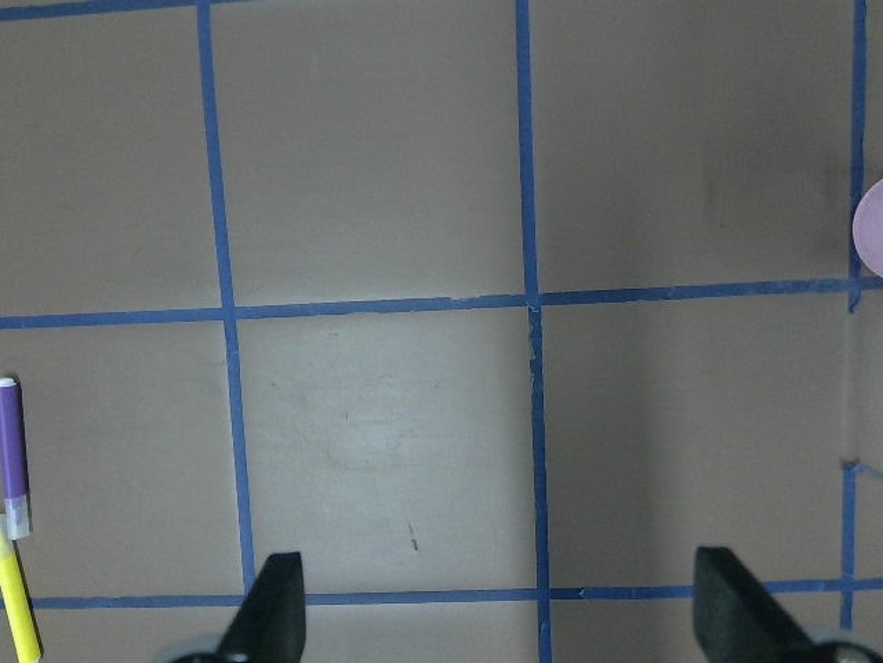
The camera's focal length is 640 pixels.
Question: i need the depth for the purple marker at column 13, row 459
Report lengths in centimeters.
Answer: Approximately 52.1 cm.

